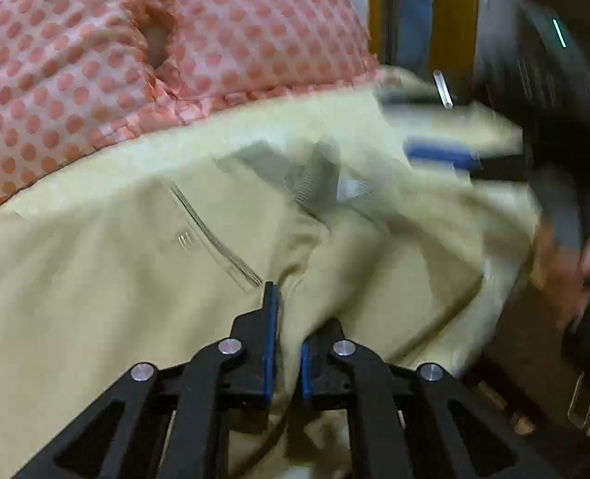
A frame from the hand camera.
What's the range from the camera to the khaki pants at 113,291?
[a] 74 cm
[b] 34 cm
[c] 16 cm
[c] 16 cm
Of the spot at pixel 170,15 and the spot at pixel 321,391, which sits deeper in the scene?
[a] the spot at pixel 170,15
[b] the spot at pixel 321,391
[a] the spot at pixel 170,15
Compute the depth of the spot at pixel 263,404 in camera coordinates.
[a] 12 cm
[b] 7 cm
[c] 4 cm
[b] 7 cm
Say whether the spot at pixel 260,67 sits closer to the lens than the spot at pixel 258,451 does.
[a] Yes
[b] No
[b] No
